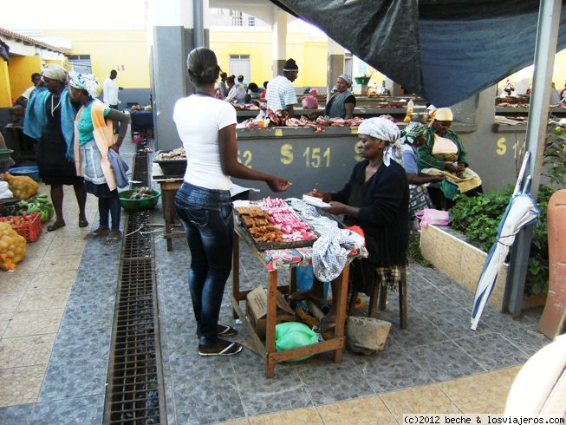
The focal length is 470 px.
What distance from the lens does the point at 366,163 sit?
3531 millimetres

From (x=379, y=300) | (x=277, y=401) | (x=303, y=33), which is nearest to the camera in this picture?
(x=277, y=401)

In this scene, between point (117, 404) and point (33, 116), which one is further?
point (33, 116)

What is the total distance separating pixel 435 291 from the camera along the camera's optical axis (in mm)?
4285

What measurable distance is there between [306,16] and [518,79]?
18.9 m

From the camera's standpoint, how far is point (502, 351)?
3.32 meters

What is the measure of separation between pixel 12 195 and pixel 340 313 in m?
5.22

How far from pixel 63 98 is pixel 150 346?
3.21 meters

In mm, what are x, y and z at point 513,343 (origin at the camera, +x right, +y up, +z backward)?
(1672, -952, -3420)

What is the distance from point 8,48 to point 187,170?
34.9 feet

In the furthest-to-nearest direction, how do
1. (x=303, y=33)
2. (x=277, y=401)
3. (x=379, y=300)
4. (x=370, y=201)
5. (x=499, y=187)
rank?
(x=303, y=33)
(x=499, y=187)
(x=379, y=300)
(x=370, y=201)
(x=277, y=401)

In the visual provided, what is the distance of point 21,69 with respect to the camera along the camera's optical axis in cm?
1351

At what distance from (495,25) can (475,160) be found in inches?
98.9

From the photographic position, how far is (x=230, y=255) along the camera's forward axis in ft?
9.95

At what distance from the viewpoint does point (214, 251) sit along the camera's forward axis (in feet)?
9.62

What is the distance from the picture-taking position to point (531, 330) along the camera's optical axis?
142 inches

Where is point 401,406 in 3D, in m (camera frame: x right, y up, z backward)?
(0.69, -1.13, -2.75)

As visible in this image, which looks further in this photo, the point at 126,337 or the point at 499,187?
the point at 499,187

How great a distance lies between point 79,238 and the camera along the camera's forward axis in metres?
5.57

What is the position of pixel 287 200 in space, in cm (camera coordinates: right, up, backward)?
(4, 10, -386)

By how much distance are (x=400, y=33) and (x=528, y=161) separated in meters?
1.34

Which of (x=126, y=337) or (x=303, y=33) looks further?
(x=303, y=33)

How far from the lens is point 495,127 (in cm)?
638
